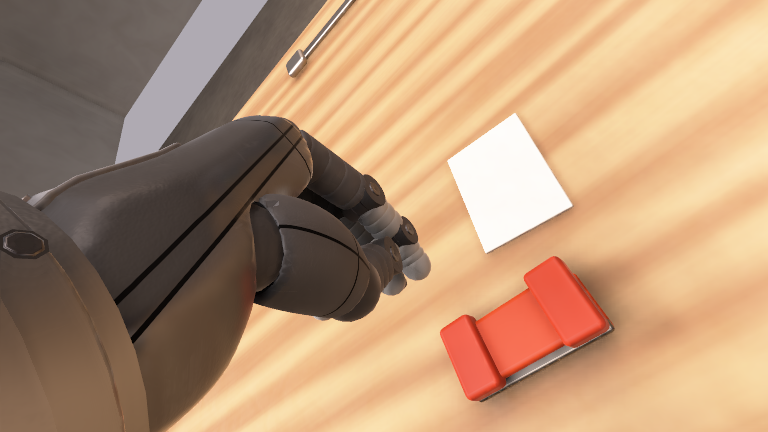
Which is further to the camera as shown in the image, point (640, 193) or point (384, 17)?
point (384, 17)

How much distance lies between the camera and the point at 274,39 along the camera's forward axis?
2911 millimetres

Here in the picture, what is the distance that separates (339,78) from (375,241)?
1.483 feet

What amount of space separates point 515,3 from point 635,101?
16.9 centimetres

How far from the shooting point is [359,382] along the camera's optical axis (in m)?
0.33

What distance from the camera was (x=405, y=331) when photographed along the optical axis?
0.32 metres

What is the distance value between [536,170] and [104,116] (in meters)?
6.99

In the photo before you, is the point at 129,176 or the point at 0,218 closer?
the point at 0,218

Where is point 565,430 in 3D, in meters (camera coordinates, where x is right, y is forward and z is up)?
(0.105, 0.225, -0.124)

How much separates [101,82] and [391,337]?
22.607 feet

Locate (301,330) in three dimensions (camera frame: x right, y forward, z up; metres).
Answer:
(-0.086, 0.407, -0.120)

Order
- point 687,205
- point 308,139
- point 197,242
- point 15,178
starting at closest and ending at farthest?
point 197,242, point 308,139, point 687,205, point 15,178

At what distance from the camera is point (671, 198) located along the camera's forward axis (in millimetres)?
231

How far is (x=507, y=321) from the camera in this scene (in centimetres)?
24.9

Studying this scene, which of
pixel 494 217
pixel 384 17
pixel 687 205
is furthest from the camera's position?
pixel 384 17

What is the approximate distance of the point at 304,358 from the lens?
1.277ft

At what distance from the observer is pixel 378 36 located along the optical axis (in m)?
0.51

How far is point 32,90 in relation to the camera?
16.550 feet

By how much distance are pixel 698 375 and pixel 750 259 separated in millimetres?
65

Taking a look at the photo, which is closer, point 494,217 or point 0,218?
point 0,218

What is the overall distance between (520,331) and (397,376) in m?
0.12

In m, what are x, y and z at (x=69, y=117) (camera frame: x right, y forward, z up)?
(-4.205, 5.199, 1.317)

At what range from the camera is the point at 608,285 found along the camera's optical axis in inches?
9.30
